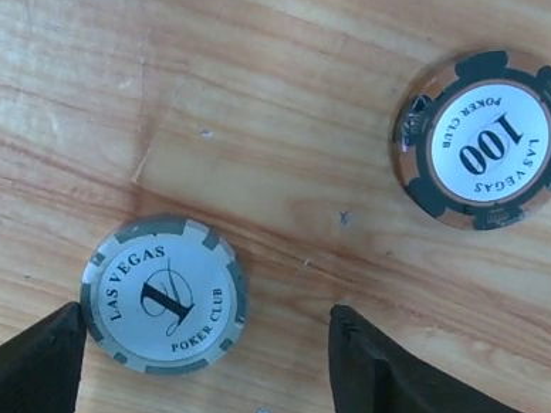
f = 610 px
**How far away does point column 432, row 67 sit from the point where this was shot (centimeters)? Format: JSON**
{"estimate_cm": 14.0}

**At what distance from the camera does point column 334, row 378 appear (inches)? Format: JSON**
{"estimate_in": 5.5}

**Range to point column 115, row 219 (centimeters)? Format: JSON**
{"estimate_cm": 14.4}

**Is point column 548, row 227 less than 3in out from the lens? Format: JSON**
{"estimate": false}

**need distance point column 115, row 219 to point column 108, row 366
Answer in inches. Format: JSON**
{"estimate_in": 1.6}

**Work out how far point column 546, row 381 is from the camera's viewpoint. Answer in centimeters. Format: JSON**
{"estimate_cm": 16.4}

